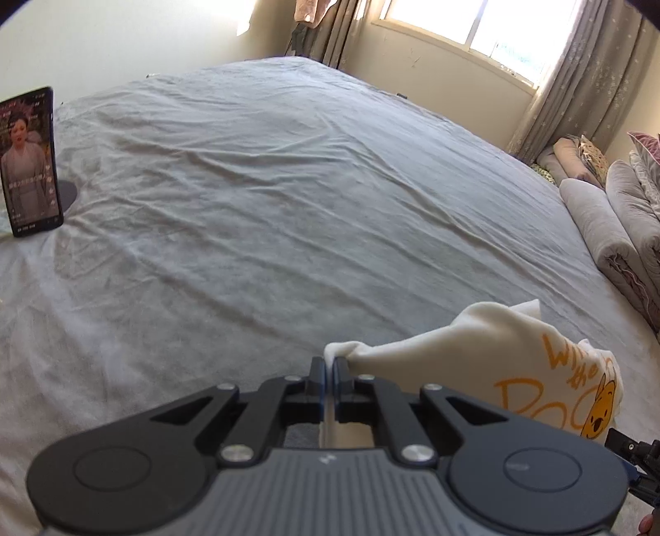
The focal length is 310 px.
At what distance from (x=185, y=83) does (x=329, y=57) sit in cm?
182.7

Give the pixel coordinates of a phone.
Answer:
(29, 161)

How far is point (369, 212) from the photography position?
38.9 centimetres

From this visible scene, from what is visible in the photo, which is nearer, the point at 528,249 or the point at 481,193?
the point at 528,249

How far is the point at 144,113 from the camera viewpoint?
0.441m

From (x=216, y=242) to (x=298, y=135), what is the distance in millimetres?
338

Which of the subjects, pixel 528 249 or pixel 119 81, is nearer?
pixel 528 249

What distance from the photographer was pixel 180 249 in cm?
25.8

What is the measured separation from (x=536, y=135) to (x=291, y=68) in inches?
71.70

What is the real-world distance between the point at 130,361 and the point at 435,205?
45.3 centimetres

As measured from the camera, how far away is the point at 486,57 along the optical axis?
1638 mm

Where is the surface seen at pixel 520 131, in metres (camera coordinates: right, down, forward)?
(1.426, -1.186, 1.730)

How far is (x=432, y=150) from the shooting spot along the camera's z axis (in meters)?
0.706

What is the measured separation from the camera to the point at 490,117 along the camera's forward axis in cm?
185.7

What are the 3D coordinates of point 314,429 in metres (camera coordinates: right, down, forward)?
(-0.009, 0.087, 0.182)

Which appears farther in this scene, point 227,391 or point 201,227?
point 201,227

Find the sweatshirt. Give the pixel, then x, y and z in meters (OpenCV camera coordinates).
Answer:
(474, 351), at (0.075, 0.031, 0.144)

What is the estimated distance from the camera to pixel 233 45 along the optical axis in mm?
1471

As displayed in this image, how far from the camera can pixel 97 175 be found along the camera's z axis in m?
0.301
